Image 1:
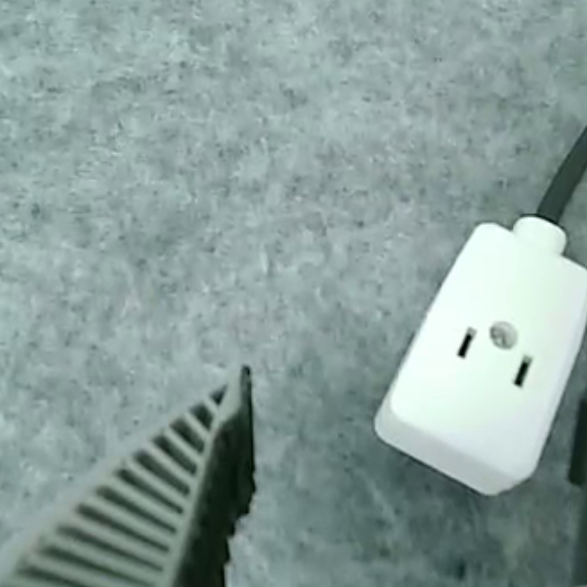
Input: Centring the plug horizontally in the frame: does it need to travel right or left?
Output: left
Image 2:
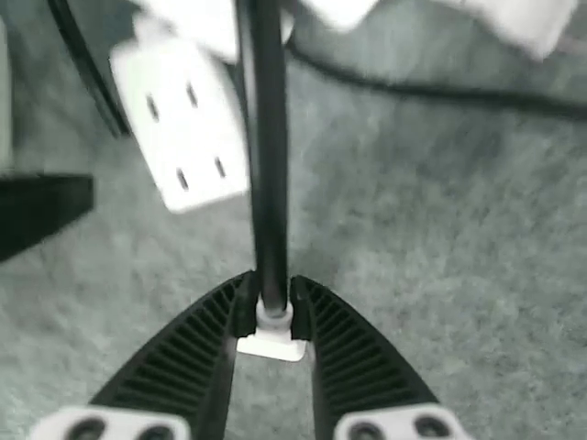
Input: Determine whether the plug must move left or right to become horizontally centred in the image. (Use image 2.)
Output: right
